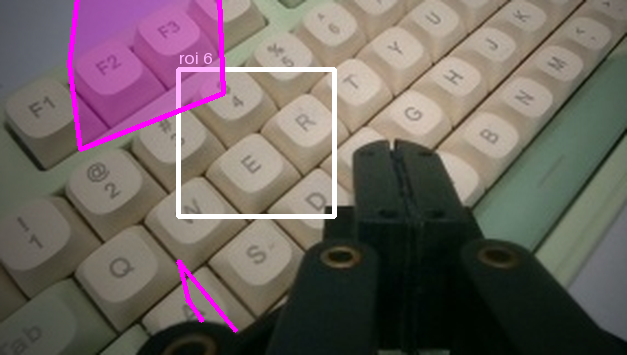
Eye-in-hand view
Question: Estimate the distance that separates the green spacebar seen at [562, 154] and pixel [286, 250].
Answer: 7.9 cm

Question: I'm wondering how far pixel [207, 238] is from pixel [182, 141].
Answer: 2.6 cm

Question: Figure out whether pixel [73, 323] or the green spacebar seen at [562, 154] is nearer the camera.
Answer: pixel [73, 323]

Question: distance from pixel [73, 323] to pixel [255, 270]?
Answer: 3.9 cm

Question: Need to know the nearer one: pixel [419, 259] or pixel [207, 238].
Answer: pixel [419, 259]

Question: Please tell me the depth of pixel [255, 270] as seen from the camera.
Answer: 11.1 cm

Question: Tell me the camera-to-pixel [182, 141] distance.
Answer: 12.2 cm

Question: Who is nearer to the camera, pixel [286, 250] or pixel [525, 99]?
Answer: pixel [286, 250]

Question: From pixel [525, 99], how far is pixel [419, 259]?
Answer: 8.2 cm

